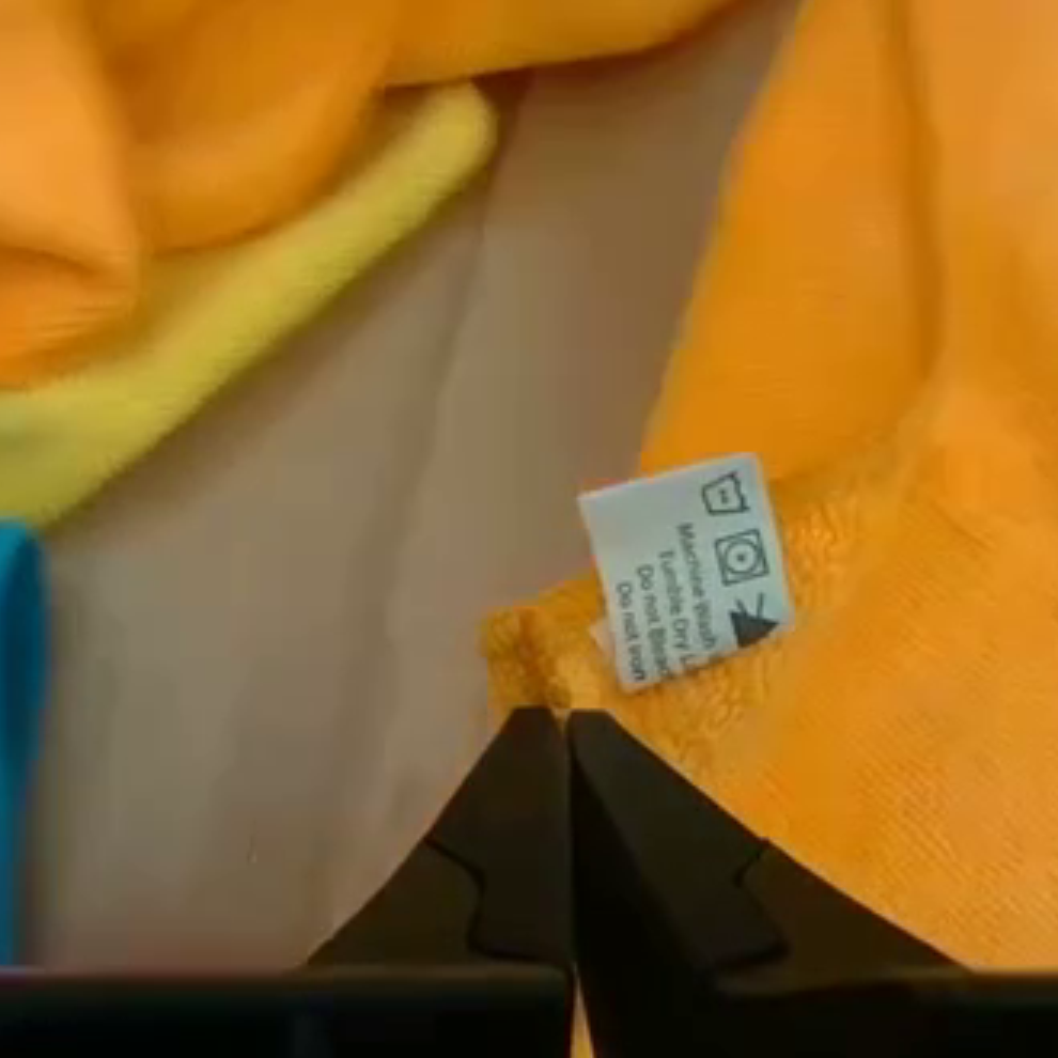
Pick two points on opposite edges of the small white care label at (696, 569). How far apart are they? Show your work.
Real size ≈ 2.3 cm
Edges: (604, 592), (781, 548)
Size in the image = √((781 − 604)² + (592 − 548)²) = 182 px
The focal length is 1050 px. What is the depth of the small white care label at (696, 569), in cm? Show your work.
Distance from the camera = focal length × real size / size in the image = 1050 × 2.3 / 182 = 13.3 cm
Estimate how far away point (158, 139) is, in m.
0.18
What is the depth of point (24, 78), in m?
0.16
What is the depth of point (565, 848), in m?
0.07
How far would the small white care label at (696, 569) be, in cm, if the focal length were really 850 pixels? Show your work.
Distance from the camera = focal length × real size / size in the image = 850 × 2.3 / 182 = 10.7 cm
